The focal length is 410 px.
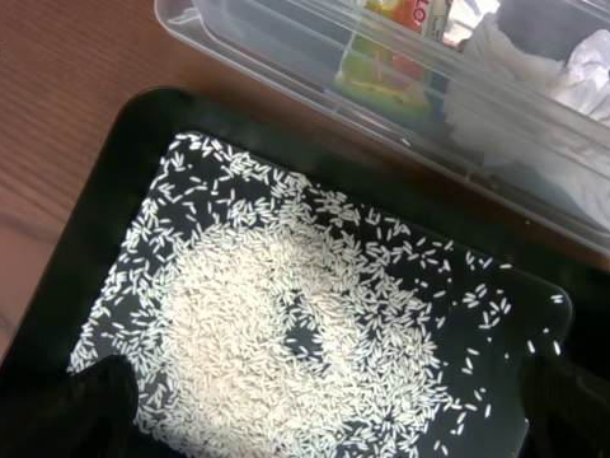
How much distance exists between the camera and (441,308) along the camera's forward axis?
0.736 ft

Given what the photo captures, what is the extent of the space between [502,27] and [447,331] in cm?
17.8

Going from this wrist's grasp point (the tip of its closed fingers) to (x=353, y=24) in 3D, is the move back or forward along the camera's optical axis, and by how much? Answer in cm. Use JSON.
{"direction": "forward", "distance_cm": 4.1}

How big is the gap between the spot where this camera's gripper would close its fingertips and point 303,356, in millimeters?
136

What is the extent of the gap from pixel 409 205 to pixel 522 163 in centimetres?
6.2

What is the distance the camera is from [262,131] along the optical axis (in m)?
0.224

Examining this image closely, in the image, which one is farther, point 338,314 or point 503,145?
point 338,314

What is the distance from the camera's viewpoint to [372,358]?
0.735 feet

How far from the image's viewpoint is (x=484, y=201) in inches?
8.98

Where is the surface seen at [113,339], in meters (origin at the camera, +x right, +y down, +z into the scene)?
(-0.106, 0.061, 0.234)

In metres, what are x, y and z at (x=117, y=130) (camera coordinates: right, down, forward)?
(-0.091, -0.048, 0.203)

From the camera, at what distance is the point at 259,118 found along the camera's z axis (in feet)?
0.787

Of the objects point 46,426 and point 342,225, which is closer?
point 46,426

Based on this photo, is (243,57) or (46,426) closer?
(46,426)

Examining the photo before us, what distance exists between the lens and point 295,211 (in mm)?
232

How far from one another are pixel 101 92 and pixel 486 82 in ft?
0.695

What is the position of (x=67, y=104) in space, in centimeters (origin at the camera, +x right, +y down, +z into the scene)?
(-13.9, -7.3, 24.8)

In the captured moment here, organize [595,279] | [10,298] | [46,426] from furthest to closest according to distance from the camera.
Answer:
1. [10,298]
2. [595,279]
3. [46,426]

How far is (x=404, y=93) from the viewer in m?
0.219

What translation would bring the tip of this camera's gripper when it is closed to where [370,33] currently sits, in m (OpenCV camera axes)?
(0.019, -0.099, 0.042)

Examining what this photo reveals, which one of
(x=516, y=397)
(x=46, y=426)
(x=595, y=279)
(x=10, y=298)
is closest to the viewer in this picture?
(x=46, y=426)

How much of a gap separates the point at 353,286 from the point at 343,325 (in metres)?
0.022

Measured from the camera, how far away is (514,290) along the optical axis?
0.731 ft

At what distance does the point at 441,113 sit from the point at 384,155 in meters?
0.039

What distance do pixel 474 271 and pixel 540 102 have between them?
0.314 feet

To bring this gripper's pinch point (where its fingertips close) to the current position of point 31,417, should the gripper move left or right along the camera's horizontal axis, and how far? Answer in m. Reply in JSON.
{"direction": "left", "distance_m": 0.047}

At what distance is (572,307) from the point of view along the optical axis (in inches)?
8.64
